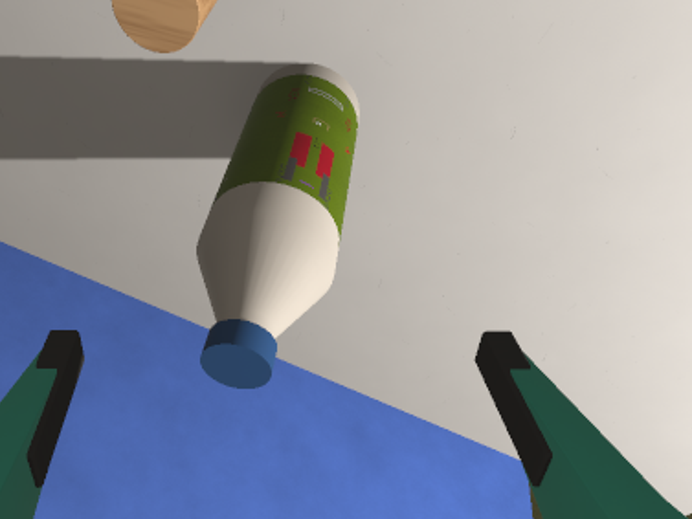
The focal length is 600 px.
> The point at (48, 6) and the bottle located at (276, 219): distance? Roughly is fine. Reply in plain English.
The segment joining the point at (48, 6) and the bottle located at (276, 219) has a length of 22 centimeters.
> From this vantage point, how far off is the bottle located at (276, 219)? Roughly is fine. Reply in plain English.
The bottle located at (276, 219) is at a depth of 26 centimeters.
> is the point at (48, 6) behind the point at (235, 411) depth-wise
No.
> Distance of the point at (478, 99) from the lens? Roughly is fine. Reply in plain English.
The depth at the point at (478, 99) is 37 centimeters.
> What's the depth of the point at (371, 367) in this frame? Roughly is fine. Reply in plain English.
From the lens, the point at (371, 367) is about 56 centimeters away.
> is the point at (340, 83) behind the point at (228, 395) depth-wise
No.
